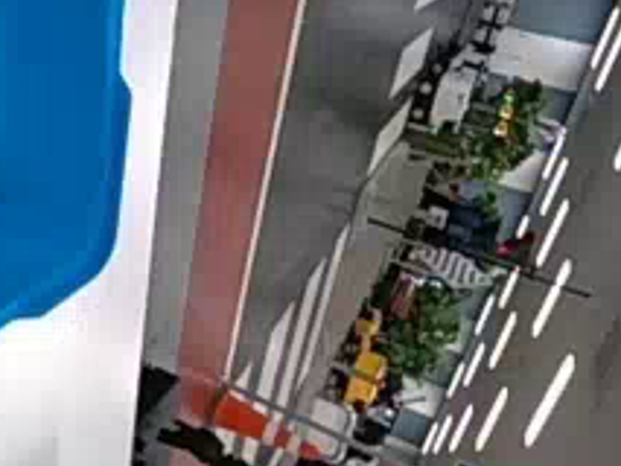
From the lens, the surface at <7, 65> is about 0.34m away.
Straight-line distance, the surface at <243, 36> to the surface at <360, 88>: 2.70m.
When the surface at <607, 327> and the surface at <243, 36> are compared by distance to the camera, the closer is the surface at <243, 36>.
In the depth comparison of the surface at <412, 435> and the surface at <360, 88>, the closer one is the surface at <360, 88>.
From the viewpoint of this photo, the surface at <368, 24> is 4.87m away.
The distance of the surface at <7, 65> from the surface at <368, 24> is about 4.81m.
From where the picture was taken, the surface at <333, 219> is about 6.18m away.
